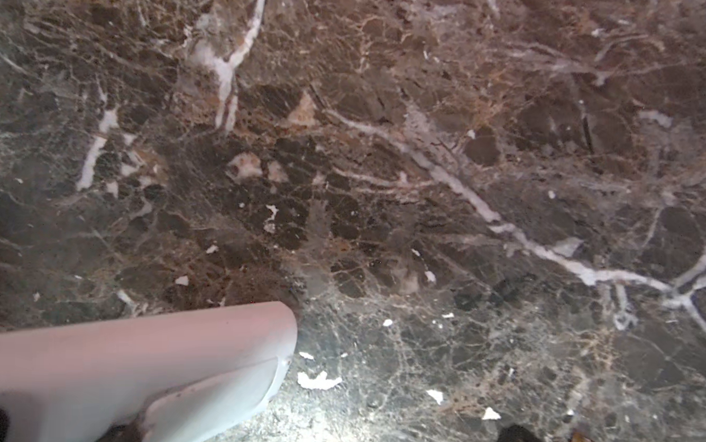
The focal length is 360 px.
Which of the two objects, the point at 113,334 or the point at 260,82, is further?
the point at 260,82

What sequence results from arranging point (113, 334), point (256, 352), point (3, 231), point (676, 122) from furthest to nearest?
point (676, 122) > point (3, 231) > point (256, 352) > point (113, 334)

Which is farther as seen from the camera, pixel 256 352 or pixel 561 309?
pixel 561 309

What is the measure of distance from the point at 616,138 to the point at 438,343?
0.401 ft

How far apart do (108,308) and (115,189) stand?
5.4 centimetres

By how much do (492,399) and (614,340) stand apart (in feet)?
0.21

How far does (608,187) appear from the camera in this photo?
18.3cm

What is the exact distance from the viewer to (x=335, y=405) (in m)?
0.17

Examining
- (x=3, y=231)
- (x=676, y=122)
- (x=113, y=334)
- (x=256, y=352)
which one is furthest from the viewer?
(x=676, y=122)

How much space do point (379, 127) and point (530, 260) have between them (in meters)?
0.09

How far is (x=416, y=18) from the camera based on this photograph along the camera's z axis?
0.17m

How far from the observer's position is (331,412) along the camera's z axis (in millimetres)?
169

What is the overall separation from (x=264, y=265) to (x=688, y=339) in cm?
20.6

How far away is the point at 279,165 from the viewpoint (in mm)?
166

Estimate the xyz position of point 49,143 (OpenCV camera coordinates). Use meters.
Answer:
(-0.144, -0.034, 0.155)

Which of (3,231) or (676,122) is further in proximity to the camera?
(676,122)

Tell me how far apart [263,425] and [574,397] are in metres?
0.15

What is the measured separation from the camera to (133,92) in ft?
0.52

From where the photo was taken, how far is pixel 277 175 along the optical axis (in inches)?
6.55

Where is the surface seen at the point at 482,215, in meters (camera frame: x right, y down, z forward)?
(0.059, -0.002, 0.176)

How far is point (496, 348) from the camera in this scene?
0.582 feet

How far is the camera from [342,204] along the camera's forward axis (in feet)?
0.56

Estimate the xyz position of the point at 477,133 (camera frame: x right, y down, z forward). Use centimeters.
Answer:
(5.7, -3.7, 17.6)
